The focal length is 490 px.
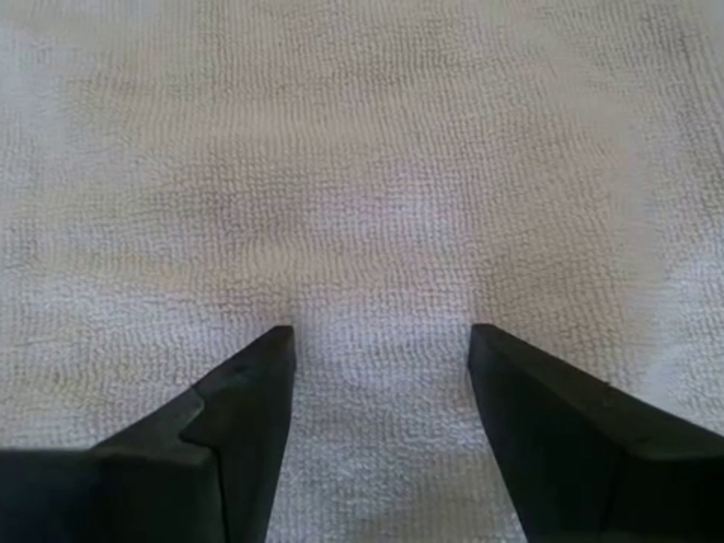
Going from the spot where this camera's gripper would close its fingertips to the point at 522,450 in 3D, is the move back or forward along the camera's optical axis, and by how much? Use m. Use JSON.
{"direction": "back", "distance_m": 0.026}

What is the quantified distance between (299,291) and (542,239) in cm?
5.9

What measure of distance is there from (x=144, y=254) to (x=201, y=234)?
0.014 m

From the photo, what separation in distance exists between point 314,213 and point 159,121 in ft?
0.159

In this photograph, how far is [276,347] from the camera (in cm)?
9.0

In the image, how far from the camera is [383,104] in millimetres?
128

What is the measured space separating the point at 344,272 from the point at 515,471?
0.177 feet

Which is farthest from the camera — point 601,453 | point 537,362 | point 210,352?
point 210,352

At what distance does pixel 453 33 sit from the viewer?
13.4 cm

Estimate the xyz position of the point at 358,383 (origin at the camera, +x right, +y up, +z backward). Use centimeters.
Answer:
(-0.1, -2.5, -10.8)

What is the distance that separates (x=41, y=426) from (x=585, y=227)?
133 millimetres

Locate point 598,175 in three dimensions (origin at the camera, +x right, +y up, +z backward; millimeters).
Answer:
(59, 24, -124)

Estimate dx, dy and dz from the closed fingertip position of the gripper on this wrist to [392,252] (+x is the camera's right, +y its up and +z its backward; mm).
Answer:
(3, 23, -7)

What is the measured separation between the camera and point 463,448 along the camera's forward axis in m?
0.107

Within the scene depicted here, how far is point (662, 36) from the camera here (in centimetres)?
13.7

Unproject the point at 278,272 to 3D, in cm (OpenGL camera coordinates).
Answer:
(-2.0, 0.0, -11.3)

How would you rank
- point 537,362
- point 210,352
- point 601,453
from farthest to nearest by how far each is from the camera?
1. point 210,352
2. point 537,362
3. point 601,453

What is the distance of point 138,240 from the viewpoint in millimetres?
114

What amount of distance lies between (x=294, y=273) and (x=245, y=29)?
0.071 metres

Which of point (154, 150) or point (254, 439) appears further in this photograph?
point (154, 150)

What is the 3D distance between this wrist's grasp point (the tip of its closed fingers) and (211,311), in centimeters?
4.0

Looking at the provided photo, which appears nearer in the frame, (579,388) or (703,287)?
(579,388)

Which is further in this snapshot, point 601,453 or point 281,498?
point 281,498

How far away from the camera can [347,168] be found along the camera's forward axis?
0.120 metres

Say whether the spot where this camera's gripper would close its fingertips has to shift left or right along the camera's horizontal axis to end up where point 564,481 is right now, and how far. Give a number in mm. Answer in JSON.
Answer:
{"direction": "right", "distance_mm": 25}

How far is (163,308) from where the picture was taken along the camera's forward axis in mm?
110

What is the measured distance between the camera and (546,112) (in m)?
0.128
